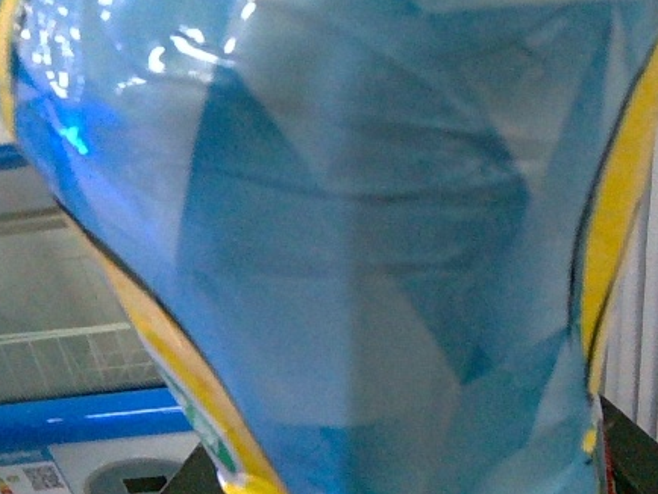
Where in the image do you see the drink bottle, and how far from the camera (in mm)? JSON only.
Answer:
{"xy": [364, 241], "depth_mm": 56}

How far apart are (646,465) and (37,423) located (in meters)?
0.543

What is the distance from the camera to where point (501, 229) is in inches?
2.33

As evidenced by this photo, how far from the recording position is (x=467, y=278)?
0.059 metres

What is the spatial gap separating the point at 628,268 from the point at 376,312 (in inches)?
21.43

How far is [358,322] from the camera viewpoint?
5.8 cm

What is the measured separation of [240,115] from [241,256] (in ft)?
0.043

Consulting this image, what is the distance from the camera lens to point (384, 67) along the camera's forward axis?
5.3 cm

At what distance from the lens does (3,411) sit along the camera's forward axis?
53.6cm

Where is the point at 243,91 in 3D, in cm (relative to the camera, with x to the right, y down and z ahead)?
(-0.7, -1.4, 5.3)

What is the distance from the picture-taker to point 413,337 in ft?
0.195

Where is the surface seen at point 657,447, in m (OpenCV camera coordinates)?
(0.041, 0.025, 0.074)

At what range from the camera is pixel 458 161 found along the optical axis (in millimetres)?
56

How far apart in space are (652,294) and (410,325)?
0.525 meters

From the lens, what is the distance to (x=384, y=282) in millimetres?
58
